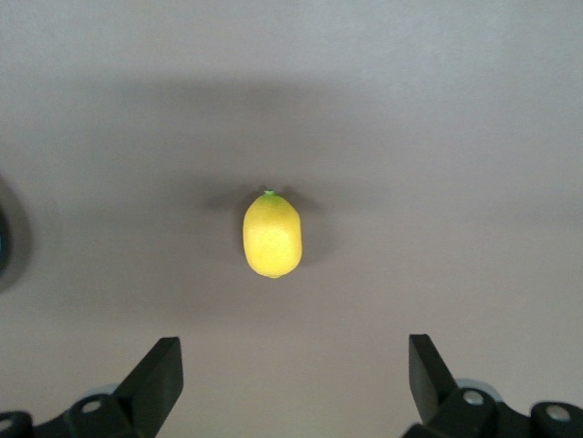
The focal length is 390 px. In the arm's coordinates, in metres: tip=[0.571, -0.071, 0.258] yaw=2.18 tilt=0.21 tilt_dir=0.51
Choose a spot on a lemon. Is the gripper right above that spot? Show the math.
Lemon: at (272, 232)
Going straight down, the gripper lands at: (314, 178)
Error right in the image ≈ -0.039 m
Error up in the image ≈ -0.038 m
Image right, in the arm's axes = (cos(yaw), sin(yaw)) = (cos(2.18), sin(2.18)) = (-0.572, 0.820)
Image up, in the arm's axes = (-sin(yaw), cos(yaw)) = (-0.820, -0.572)
Move = error right · image right + error up · image up = -0.039 · (-0.572, 0.820) + (-0.038) · (-0.820, -0.572) = (0.053, -0.010) m
New position = tip + move = (0.571, -0.071) + (0.053, -0.010) = (0.624, -0.081) m
Length of the move = √(0.053² + (-0.010)²) = 0.054 m
Lined up (within 0.02 m)? 0.054 ≥ 0.02, so no
